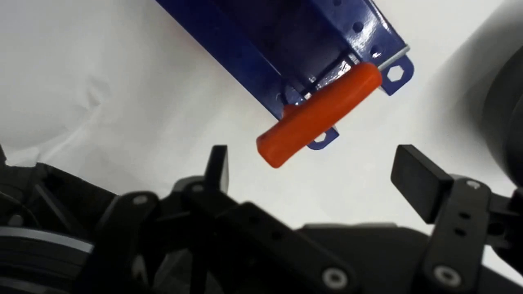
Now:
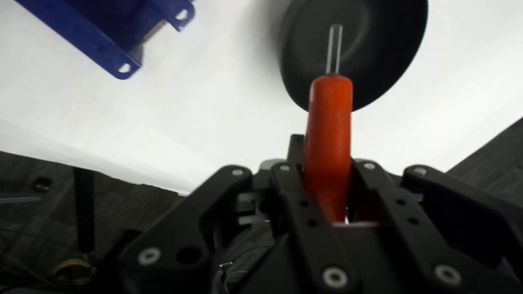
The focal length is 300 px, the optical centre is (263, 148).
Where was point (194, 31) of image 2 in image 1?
[375, 96]
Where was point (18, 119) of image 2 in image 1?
hidden
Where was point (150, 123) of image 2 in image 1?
[311, 196]
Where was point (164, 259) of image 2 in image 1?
on the gripper
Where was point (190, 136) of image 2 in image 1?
[352, 211]
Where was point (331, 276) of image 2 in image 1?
on the gripper
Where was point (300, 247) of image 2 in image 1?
on the gripper
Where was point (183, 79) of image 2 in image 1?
[355, 147]
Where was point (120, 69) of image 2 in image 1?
[316, 139]
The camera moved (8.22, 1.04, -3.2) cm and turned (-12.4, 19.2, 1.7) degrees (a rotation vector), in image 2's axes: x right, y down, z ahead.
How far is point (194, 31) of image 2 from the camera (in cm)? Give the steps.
In image 1: (375, 96)
Lens distortion: small
Without the rotation = (375, 96) rotated by (12.4, -19.2, -1.7) degrees = (270, 29)
Parallax in x = 270 − 194 = 76 px
Pixels from centre = 270 − 263 = 7 px
Depth = (focal length × move right − pixels from centre × move ahead) / parallax = (300 × 8.22 − 7 × (-3.2)) / 76 = (2466 − (-22.4)) / 76 = 2488.4 / 76 = 32.7 cm
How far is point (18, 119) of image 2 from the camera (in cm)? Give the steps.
In image 1: hidden, so can't triangulate
Depth ≈ 34.1 cm
